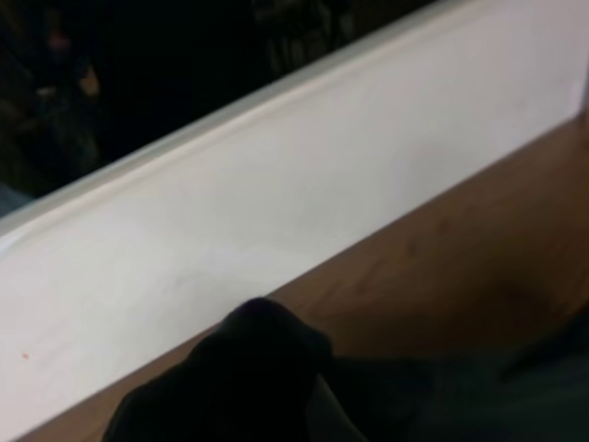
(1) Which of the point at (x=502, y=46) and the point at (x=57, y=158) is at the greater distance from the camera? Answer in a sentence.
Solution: From the camera's viewpoint, the farther of the point at (x=502, y=46) and the point at (x=57, y=158) is the point at (x=57, y=158).
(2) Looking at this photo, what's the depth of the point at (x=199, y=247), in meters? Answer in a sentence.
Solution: The depth at the point at (x=199, y=247) is 0.685 m.
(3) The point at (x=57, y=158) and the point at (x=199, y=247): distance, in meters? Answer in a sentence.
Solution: The actual distance between the point at (x=57, y=158) and the point at (x=199, y=247) is close to 1.800 m.
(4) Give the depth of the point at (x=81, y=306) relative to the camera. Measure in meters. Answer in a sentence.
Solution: From the lens, the point at (x=81, y=306) is about 0.638 m away.
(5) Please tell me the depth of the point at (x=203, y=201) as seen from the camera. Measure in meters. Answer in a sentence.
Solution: From the lens, the point at (x=203, y=201) is about 0.643 m away.
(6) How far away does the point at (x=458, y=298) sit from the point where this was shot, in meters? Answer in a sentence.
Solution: The depth of the point at (x=458, y=298) is 0.708 m.
